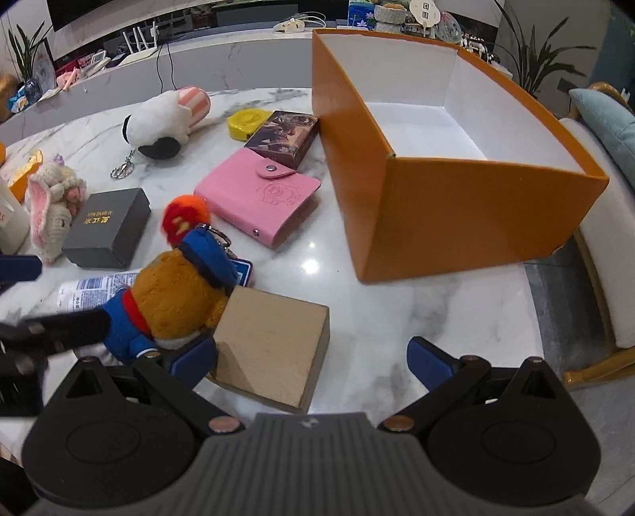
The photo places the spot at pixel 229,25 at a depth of 107.4 cm.
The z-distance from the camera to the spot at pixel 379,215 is 15.7 cm.
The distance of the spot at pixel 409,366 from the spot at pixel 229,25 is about 164.3 cm.
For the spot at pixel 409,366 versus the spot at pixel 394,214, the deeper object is the spot at pixel 394,214.
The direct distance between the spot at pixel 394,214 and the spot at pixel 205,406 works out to 13.3 cm.
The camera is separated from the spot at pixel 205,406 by 6.1 cm.
